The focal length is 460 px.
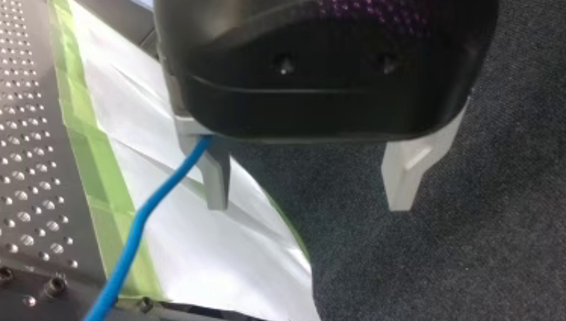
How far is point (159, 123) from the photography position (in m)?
0.669

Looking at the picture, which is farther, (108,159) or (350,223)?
(350,223)

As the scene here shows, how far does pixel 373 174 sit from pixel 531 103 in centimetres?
23.9

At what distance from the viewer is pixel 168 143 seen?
622 mm

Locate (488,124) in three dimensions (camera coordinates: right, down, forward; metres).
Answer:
(0.252, -0.044, 0.574)

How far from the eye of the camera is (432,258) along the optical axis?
541mm

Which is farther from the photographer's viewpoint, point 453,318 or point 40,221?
point 453,318

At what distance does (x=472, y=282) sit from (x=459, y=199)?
0.100 metres

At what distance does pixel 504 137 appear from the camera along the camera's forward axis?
553 millimetres

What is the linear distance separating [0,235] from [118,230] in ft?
0.336

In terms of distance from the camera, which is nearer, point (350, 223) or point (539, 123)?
point (539, 123)

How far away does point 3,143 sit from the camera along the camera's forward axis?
327 mm

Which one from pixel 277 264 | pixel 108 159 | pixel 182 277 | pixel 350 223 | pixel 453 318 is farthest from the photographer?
pixel 350 223

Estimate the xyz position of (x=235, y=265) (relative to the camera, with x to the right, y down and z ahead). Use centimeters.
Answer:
(-5.0, 11.1, 48.2)

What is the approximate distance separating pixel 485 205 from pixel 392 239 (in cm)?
11.8

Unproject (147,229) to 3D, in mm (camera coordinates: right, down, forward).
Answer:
(-116, 59, 391)

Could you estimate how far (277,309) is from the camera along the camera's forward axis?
0.485 metres

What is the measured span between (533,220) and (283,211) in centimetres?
41.4

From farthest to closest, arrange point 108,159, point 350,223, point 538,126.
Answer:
point 350,223 > point 538,126 > point 108,159

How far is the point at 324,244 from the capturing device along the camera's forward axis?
2.323ft

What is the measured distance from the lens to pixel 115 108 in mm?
554

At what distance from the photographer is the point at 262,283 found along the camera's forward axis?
507 mm

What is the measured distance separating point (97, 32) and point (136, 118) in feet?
0.737
